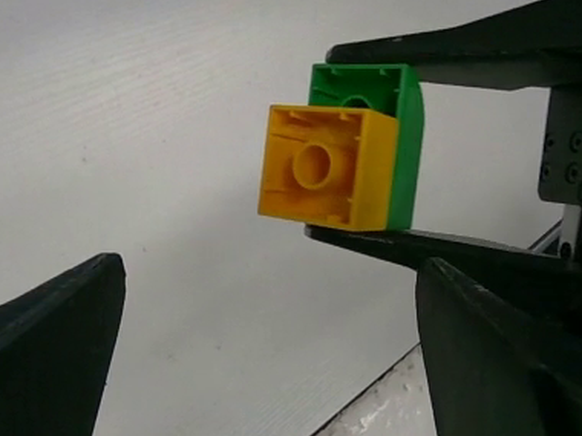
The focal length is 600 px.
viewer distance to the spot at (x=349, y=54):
17.4cm
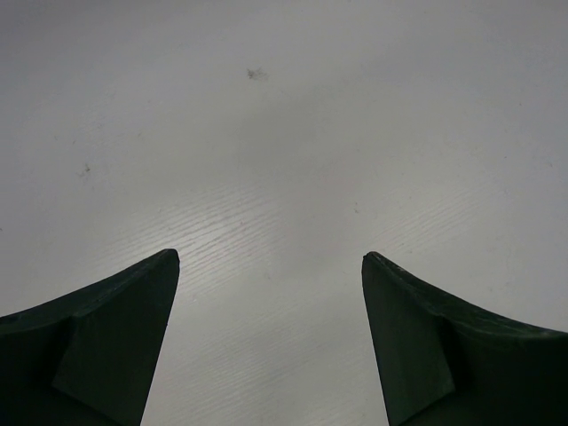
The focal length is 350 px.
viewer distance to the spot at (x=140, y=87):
35.9cm
